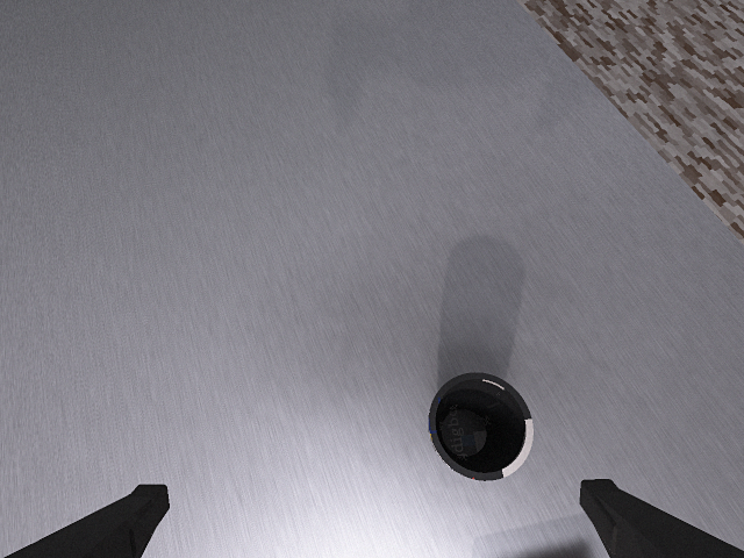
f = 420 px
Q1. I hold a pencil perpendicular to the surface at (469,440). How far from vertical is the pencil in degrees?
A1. 0

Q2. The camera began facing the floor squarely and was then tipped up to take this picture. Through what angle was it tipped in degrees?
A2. 24

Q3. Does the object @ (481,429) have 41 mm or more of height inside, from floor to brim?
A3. yes

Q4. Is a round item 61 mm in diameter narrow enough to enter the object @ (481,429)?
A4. no

